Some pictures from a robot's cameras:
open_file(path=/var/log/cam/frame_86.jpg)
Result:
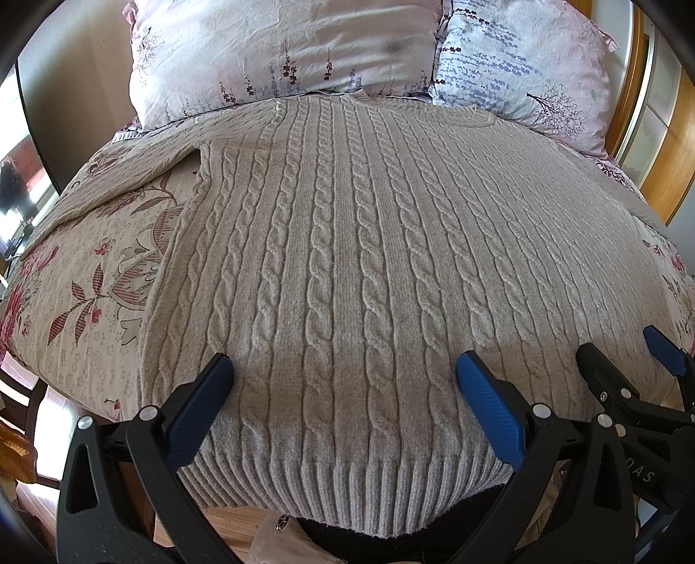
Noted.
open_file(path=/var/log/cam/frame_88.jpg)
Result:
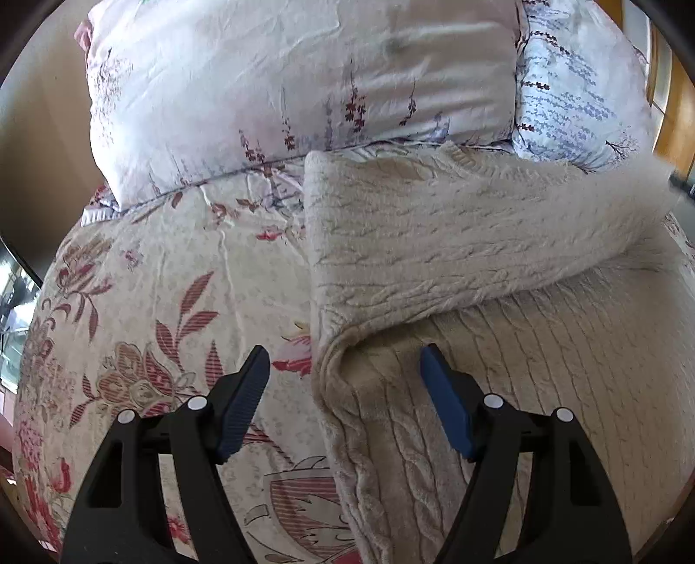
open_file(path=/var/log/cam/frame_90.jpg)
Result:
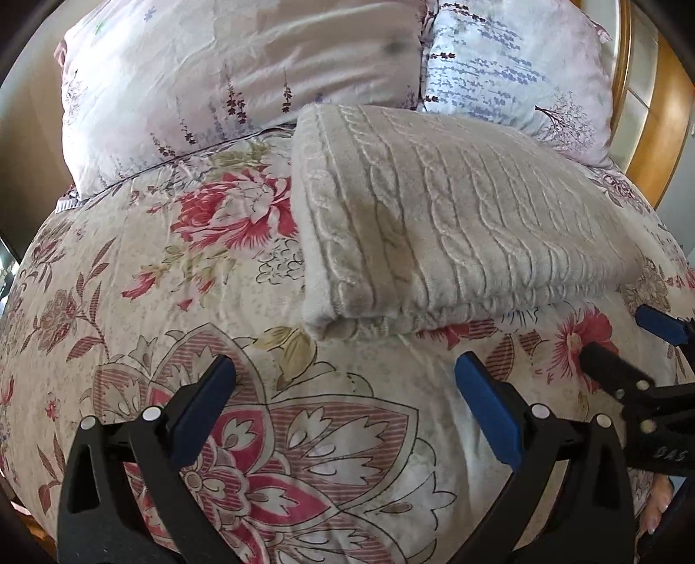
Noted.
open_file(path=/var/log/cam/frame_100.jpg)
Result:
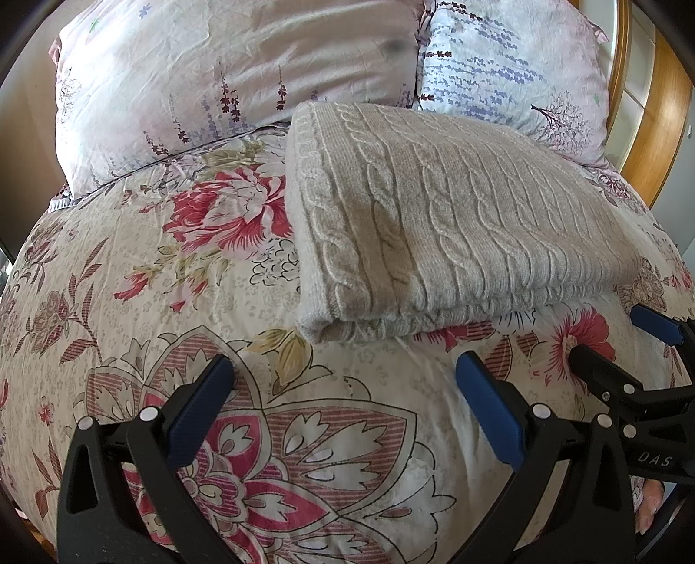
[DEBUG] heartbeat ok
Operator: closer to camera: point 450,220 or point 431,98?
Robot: point 450,220
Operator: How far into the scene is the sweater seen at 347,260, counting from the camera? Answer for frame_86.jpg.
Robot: 14.1 cm
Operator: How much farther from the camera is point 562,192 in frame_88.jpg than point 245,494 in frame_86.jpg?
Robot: 13.2 cm
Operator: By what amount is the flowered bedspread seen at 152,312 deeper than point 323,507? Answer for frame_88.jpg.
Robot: 6.7 cm
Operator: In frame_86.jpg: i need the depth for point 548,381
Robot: 9.8 cm
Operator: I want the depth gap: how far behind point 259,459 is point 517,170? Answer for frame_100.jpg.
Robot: 4.7 cm
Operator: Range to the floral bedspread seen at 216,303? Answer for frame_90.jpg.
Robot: 13.9 cm
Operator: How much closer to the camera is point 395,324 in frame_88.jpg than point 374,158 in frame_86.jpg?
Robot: 8.1 cm
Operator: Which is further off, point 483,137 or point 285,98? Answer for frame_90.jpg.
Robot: point 285,98
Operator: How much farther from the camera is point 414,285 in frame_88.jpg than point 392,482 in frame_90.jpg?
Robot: 4.8 cm
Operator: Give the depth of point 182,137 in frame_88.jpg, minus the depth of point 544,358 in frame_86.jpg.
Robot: 7.7 cm
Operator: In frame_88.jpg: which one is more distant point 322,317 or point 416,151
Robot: point 416,151
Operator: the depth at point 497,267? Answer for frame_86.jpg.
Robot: 14.0 cm
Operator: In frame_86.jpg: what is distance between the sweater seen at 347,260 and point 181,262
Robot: 10.1 cm
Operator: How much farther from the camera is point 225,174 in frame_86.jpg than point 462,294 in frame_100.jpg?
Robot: 8.4 cm
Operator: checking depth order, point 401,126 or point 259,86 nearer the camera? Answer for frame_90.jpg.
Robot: point 401,126
